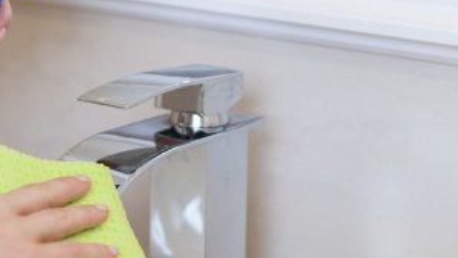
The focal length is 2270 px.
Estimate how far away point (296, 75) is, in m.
1.857
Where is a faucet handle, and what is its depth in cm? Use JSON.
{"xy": [177, 95], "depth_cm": 173.3}
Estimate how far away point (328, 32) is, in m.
1.806
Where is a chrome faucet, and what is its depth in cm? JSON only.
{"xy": [185, 187], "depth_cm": 177.5}
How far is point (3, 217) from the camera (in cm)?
150.0
